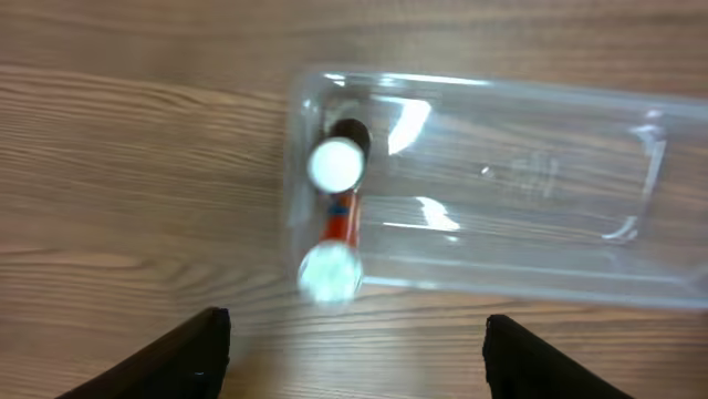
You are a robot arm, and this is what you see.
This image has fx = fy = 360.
- depth from camera for the surface at (664, 264)
Report lengths in inches. No need to be exact. Digits only.
= 13
- How far is the surface at (283, 308) from where the picture was taken (inches)? No need to be exact. Digits only.
= 14
- Depth estimate for the surface at (97, 28), please. Report lengths in inches. No need to be exact. Digits only.
= 12
- Depth of the surface at (189, 208) from the viewer (inches)? No need to be exact. Digits only.
= 13
- does the surface at (232, 381) sit further than 20 inches away from the lens
(Y/N)
= N
- please estimate depth for the surface at (605, 170)
Report lengths in inches. No need to be exact. Digits only.
= 13
- dist the surface at (605, 170) to the surface at (189, 208) (inches)? No need to be exact. Digits only.
= 15
- Find the distance between the surface at (97, 28) and the surface at (283, 308). Report lengths in inches. No need to be exact. Digits only.
= 11
